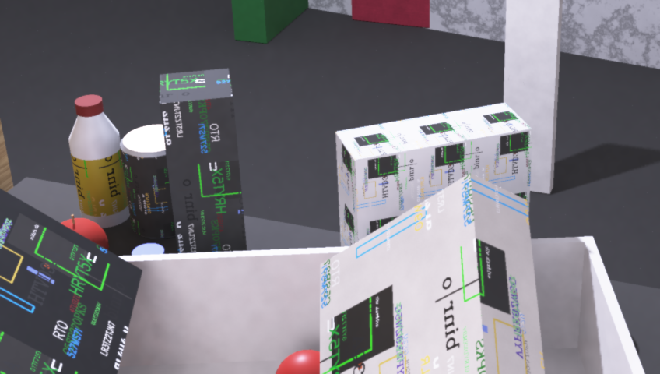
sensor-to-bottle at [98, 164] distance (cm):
134
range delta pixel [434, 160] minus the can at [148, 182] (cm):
-23
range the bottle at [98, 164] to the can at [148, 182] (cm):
7
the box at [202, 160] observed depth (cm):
119
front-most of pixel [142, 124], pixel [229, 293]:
pixel [229, 293]
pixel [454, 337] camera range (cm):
77
